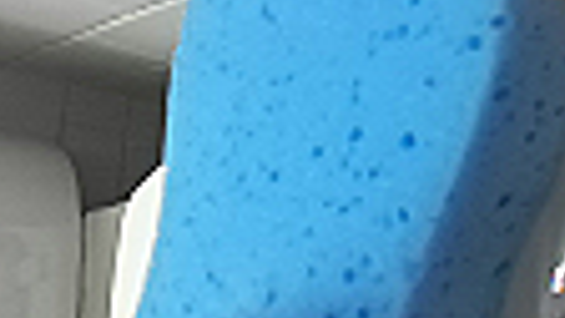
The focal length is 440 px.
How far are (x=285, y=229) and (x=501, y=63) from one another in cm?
5.8

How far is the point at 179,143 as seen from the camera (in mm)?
138

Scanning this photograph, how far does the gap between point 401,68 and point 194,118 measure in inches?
2.69

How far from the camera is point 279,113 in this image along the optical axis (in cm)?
11.0

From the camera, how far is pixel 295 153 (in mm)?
105

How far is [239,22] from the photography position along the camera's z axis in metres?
0.13

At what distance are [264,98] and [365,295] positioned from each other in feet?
0.18

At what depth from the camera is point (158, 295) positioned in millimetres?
134

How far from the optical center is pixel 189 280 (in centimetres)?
12.5

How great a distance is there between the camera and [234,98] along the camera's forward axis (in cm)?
12.3

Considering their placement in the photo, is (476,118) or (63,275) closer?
(476,118)

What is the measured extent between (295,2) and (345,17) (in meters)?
0.02

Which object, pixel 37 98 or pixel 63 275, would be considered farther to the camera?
pixel 37 98

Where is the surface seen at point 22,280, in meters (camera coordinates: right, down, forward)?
(-0.213, 0.100, 0.389)

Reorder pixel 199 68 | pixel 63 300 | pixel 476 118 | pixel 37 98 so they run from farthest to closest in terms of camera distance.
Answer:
pixel 37 98 → pixel 63 300 → pixel 199 68 → pixel 476 118

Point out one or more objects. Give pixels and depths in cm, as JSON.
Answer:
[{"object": "sponge", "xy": [355, 159], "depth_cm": 9.3}]

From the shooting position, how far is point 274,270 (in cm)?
10.4

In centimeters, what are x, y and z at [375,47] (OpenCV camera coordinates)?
(2.0, -2.4, 9.3)
